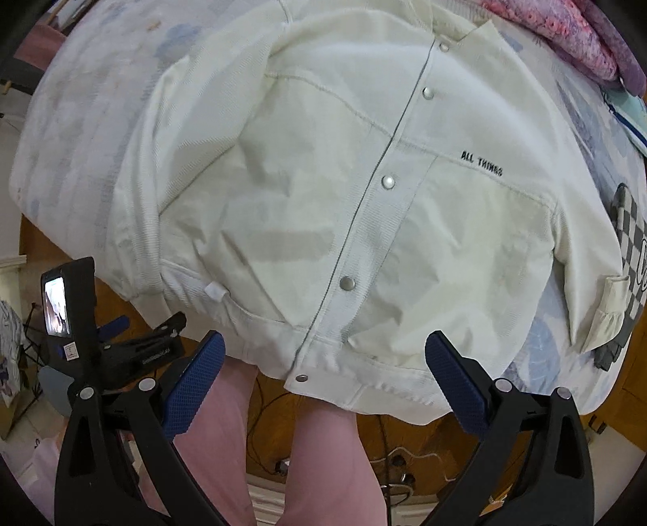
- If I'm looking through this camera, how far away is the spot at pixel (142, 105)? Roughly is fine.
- 24 cm from the camera.
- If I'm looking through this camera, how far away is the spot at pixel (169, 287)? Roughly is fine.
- 25 cm from the camera.
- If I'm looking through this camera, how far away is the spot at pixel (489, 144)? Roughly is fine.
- 23 cm from the camera.
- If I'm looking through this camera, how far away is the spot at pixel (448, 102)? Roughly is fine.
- 22 cm from the camera.
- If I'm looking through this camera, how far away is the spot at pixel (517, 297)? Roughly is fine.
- 25 cm from the camera.
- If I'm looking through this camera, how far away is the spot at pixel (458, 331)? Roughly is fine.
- 24 cm from the camera.
